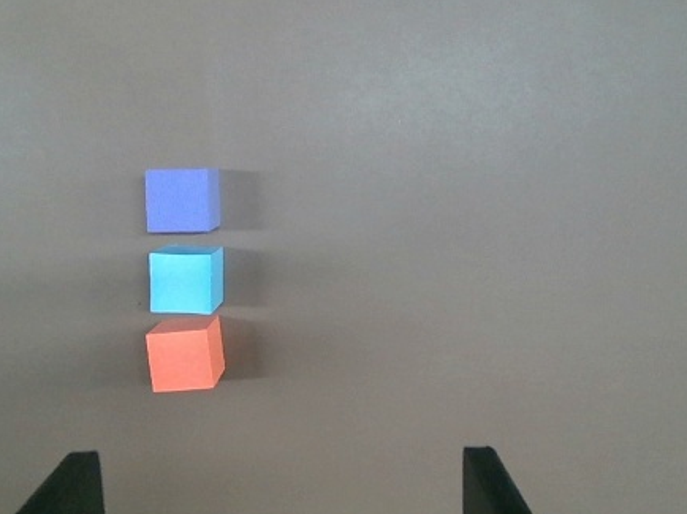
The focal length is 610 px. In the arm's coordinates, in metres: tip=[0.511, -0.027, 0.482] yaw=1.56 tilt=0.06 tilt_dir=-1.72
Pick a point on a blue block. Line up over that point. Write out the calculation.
Blue block: pixel (187, 274)
Spot straight below the gripper: (334, 243)
Error right in the image ≈ -0.141 m
Error up in the image ≈ -0.022 m
Image right, in the arm's axes = (cos(yaw), sin(yaw)) = (cos(1.56), sin(1.56)) = (0.011, 1.000)
Image up, in the arm's axes = (-sin(yaw), cos(yaw)) = (-1.000, 0.011)
Move = error right · image right + error up · image up = -0.141 · (0.011, 1.000) + (-0.022) · (-1.000, 0.011) = (0.020, -0.141) m
Target = tip + move = (0.511, -0.027) + (0.020, -0.141) = (0.531, -0.168) m
Distance to move = √(0.020² + (-0.141)²) = 0.142 m
Lined up already (within 0.02 m)? 0.142 ≥ 0.02, so no
